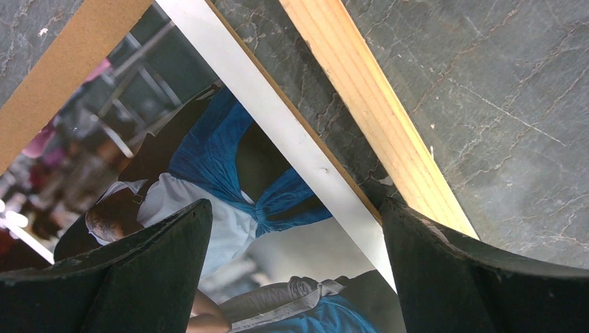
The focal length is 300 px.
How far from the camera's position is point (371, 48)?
0.127 m

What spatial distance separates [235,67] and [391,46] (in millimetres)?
67

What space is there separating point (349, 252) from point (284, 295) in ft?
0.156

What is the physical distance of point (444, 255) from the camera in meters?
0.084

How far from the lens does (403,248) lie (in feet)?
0.385

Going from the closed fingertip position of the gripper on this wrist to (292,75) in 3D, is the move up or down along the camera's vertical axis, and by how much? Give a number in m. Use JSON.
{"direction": "up", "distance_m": 0.059}

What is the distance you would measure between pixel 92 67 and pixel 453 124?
168 millimetres

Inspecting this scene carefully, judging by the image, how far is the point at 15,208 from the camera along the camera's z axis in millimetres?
169

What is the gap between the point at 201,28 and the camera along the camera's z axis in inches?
4.98

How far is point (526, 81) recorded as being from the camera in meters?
0.125

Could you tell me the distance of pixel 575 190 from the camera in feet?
0.454

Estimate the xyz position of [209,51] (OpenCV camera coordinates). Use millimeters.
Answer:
(-39, -50, 129)

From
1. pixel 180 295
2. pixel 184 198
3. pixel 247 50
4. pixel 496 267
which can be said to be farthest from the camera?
pixel 184 198

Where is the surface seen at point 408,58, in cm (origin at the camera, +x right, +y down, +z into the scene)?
(4.6, -4.6, 12.6)

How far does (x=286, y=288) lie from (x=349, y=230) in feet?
0.172

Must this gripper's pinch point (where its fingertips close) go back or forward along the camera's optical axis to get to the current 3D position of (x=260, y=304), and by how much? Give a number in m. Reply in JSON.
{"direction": "forward", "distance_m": 0.026}

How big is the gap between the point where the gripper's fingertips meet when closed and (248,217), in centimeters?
2.6

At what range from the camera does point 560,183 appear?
0.453 ft

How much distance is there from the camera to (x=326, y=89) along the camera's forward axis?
5.28 inches

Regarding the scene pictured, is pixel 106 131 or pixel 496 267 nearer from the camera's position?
pixel 496 267

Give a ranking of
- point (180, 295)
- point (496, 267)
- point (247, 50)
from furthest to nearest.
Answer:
point (247, 50)
point (180, 295)
point (496, 267)

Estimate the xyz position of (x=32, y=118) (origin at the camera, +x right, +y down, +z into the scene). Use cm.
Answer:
(-13.4, -2.5, 14.9)

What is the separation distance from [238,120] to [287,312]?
11.5 cm

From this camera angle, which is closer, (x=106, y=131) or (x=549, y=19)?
(x=549, y=19)

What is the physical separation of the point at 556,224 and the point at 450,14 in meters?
0.113

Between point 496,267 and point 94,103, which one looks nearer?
point 496,267

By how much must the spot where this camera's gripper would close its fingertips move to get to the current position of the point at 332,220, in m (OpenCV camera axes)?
(0.018, 0.008, 0.000)
